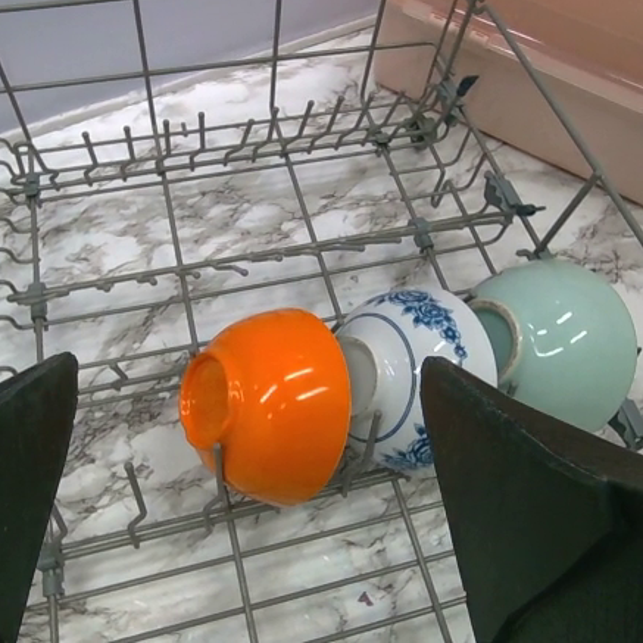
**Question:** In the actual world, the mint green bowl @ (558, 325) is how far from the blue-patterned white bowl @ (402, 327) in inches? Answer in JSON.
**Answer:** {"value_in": 4}

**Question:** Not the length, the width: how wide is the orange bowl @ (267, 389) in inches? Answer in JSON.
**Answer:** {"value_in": 4}

